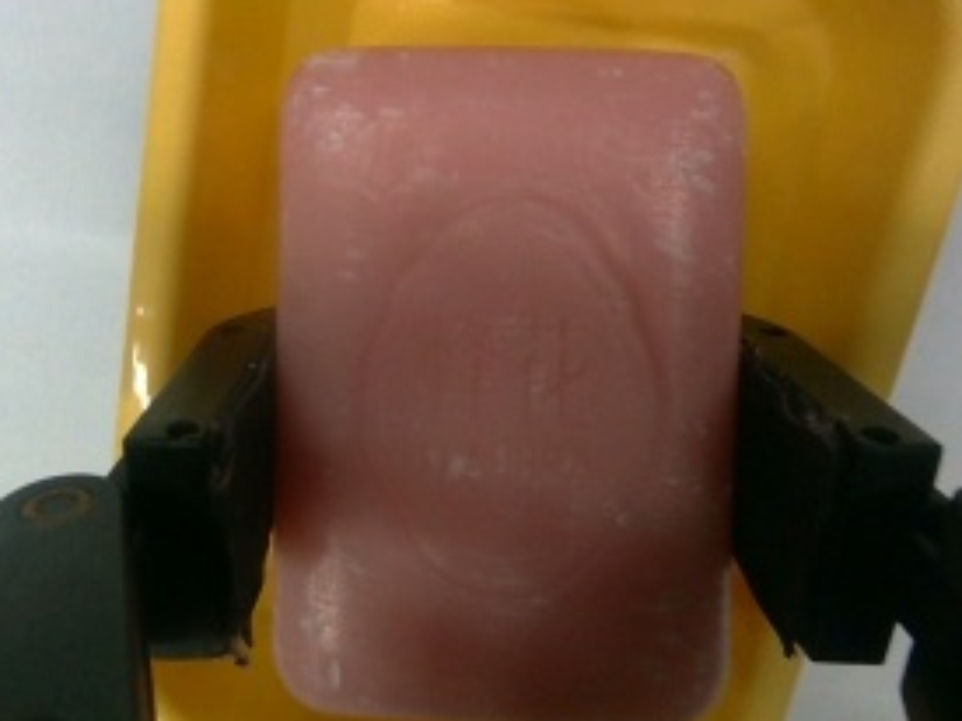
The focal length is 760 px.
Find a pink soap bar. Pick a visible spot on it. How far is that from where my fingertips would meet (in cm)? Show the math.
Where the fingertips would meet: at (475, 376), depth ≈ 11.2 cm
Pink soap bar: at (512, 295), depth ≈ 7.1 cm
Ahead = object depth − fingertip depth = 7.1 − 11.2 = -4.1 cm
Right of the fingertips ≈ 0.0 cm
Down from the fingertips ≈ -1.0 cm
Total distance = √(ahead² + right² + down²) = √((-4.1)² + 0.0² + (-1.0)²) = 4.2 cm
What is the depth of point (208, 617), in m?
0.07
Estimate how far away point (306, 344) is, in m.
0.07
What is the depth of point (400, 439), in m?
0.07
